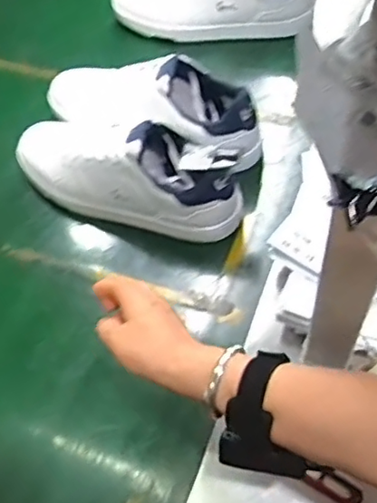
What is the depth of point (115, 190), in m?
0.69
